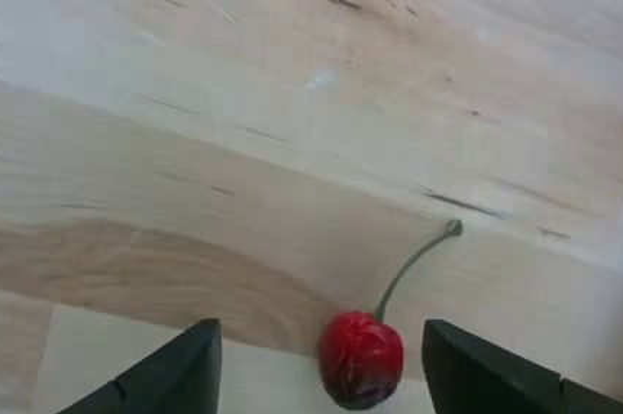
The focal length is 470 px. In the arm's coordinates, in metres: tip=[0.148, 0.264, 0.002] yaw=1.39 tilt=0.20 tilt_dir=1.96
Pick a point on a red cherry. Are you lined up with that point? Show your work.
Red cherry: pixel (361, 352)
Spot straight below the gripper: (323, 320)
Gap right in the picture ≈ 0.007 m
Gap up in the picture ≈ -0.005 m
Picture right, in the arm's axes = (cos(yaw), sin(yaw)) = (cos(1.39), sin(1.39)) = (0.180, 0.984)
Picture up, in the arm's axes = (-sin(yaw), cos(yaw)) = (-0.984, 0.180)
Move = gap right × picture right + gap up × picture up = 0.007 × (0.180, 0.984) + (-0.005) × (-0.984, 0.180) = (0.006, 0.006) m
Target = tip + move = (0.148, 0.264) + (0.006, 0.006) = (0.154, 0.270) m
Distance to move = √(0.006² + 0.006²) = 0.008 m
Lined up (within 0.02 m)? 0.008 < 0.02, so yes
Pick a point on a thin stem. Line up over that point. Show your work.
Thin stem: pixel (455, 226)
Spot straight below the gripper: (323, 320)
Gap right in the picture ≈ 0.036 m
Gap up in the picture ≈ 0.023 m
Picture right, in the arm's axes = (cos(yaw), sin(yaw)) = (cos(1.39), sin(1.39)) = (0.180, 0.984)
Picture up, in the arm's axes = (-sin(yaw), cos(yaw)) = (-0.984, 0.180)
Move = gap right × picture right + gap up × picture up = 0.036 × (0.180, 0.984) + 0.023 × (-0.984, 0.180) = (-0.016, 0.040) m
Target = tip + move = (0.148, 0.264) + (-0.016, 0.040) = (0.132, 0.304) m
Distance to move = √((-0.016)² + 0.040²) = 0.043 m
Lined up to begin with (within 0.02 m)? 0.043 ≥ 0.02, so no
